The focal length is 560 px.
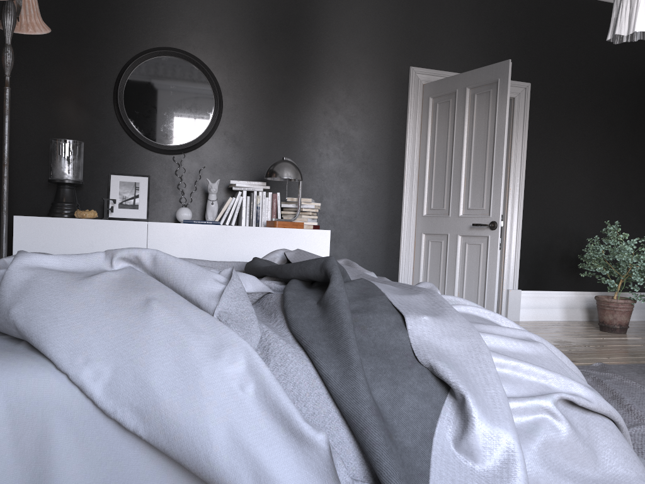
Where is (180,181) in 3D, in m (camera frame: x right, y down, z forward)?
(-1.18, -0.59, 4.62)

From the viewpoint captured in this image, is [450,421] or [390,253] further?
[390,253]

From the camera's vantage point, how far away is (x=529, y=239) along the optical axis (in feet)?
19.8

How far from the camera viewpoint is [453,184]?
17.0ft

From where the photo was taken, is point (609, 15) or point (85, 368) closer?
point (85, 368)

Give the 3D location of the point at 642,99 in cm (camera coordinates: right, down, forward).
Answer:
(363, -174, 634)

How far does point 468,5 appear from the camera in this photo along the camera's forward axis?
5669 millimetres

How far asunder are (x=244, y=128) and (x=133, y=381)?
414 cm

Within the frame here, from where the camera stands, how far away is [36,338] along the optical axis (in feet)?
4.14

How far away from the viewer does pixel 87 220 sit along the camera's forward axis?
4.17 metres

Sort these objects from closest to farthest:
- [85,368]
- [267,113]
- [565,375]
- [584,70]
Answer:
[85,368]
[565,375]
[267,113]
[584,70]

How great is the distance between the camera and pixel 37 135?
463cm

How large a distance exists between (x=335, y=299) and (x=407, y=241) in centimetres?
424

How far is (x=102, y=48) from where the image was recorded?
4.73 meters

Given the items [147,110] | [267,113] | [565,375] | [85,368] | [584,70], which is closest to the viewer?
[85,368]

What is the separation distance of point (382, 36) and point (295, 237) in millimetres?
2280

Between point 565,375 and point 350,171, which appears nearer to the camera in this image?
point 565,375

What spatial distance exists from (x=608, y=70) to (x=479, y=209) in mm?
2728

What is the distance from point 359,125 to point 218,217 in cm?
170

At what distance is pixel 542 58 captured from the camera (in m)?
5.95

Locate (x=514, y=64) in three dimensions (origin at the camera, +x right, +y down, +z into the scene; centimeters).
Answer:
(201, -198, 585)

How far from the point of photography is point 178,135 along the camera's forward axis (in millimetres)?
4918

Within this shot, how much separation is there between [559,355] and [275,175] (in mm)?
3177
